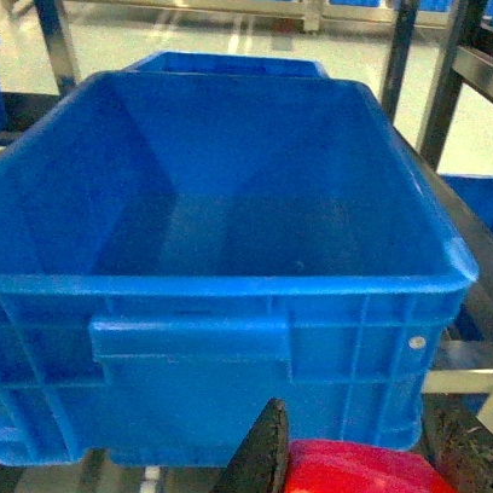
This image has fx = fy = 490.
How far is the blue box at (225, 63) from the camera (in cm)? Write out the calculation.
Actual size ~ 34.5 cm
Opposite edges: (139, 60), (322, 67)
Size in the image = sqrt((322 - 139)**2 + (67 - 60)**2) = 183 px
Distance = focal length * actual size / size in the image = 490 * 34.5 / 183 = 92.4 cm
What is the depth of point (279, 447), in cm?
7.5
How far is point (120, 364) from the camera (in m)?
0.278
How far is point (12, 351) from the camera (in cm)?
27.2
